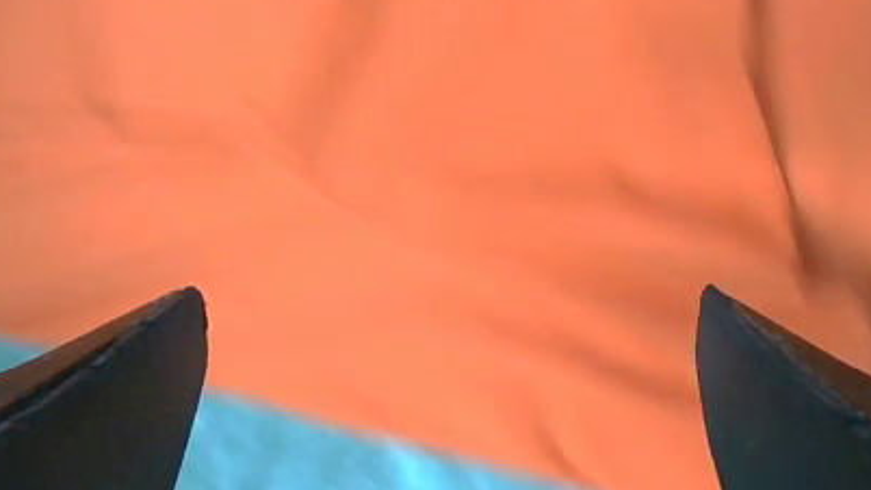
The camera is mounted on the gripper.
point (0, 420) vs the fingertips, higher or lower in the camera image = lower
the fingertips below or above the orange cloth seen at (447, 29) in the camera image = below
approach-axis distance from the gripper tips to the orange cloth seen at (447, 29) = 146 mm
